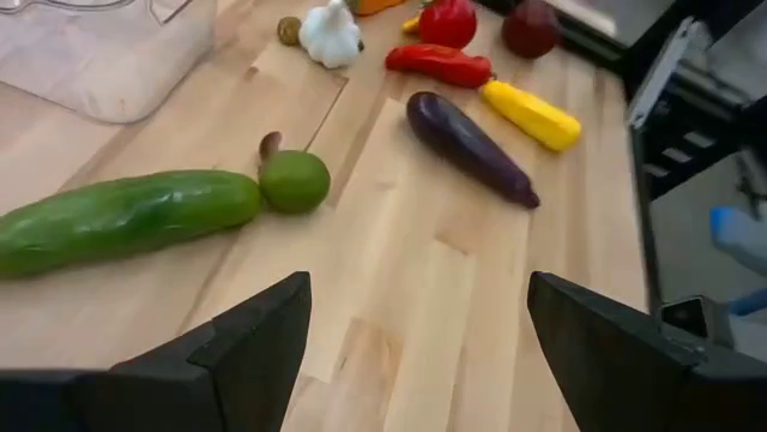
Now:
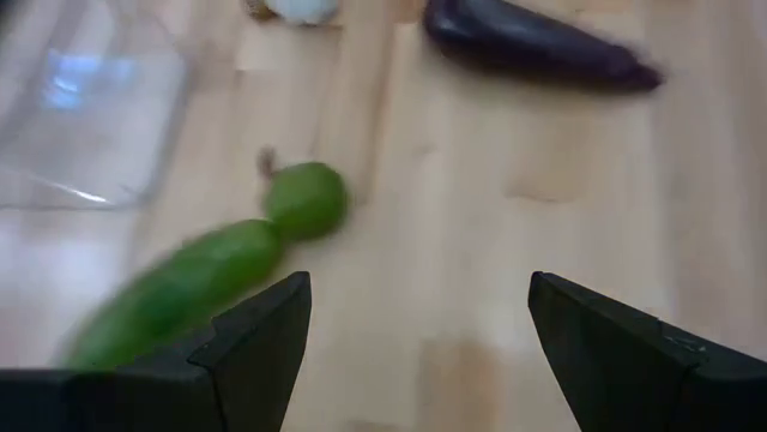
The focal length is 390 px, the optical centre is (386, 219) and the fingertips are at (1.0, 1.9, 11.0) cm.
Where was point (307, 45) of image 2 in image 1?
[317, 78]
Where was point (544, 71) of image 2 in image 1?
[473, 170]
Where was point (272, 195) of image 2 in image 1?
[265, 166]
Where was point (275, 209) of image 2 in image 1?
[268, 176]
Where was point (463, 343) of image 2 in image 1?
[382, 329]
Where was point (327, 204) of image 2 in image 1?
[314, 190]
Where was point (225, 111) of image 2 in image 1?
[232, 90]
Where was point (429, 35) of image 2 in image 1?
[408, 115]
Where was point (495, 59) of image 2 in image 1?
[448, 147]
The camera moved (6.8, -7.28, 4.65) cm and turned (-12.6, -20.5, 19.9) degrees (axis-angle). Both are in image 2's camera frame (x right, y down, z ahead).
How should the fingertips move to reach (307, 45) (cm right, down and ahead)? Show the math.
In image 1: (317, 78)
Lens distortion: small
With the camera's turn undone = (317, 78) rotated by (12.6, 20.5, -19.9) degrees = (392, -12)
Shift in x = 392 − 307 = 85 px
Pixels from centre = 392 − 386 = 6 px
Depth = (focal length × move right − pixels from centre × move ahead) ÷ shift = (390 × 6.8 − 6 × 4.65) ÷ 85 = (2652 − 27.9) ÷ 85 = 2624.1 ÷ 85 = 30.9 cm
Right of the camera ≈ -6.3 cm
Down from the camera ≈ -13.9 cm
Offset = (right, down, depth) − fingertips = (-6.3, -13.9, 30.9) − (1.0, 1.9, 11.0) = (-7.3, -15.8, 19.9) cm
Would closing now pinch that exact spot? no
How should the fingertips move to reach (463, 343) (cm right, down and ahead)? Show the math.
In image 1: (382, 329)
Lens distortion: small
With the camera's turn undone = (382, 329) rotated by (12.6, 20.5, -19.9) degrees = (548, 216)
Shift in y = 216 − 343 = -127 px
Pixels from centre = 216 − 219 = -3 px
Depth = (focal length × move down − pixels from centre × move ahead) ÷ shift = (390 × (-7.28) − (-3) × 4.65) ÷ (-127) = (-2839.2 − (-13.95)) ÷ (-127) = -2825.25 ÷ (-127) = 22.2 cm
Right of the camera = (x − centre x) × depth ÷ focal length = (463 − 386) × 22.2 ÷ 390 = 4.4 cm
Down from the camera = (y − centre y) × depth ÷ focal length = (343 − 219) × 22.2 ÷ 390 = 7.1 cm
Offset = (right, down, depth) − fingertips = (4.4, 7.1, 22.2) − (1.0, 1.9, 11.0) = (3.4, 5.2, 11.2) cm
Would closing now pinch that exact spot? no
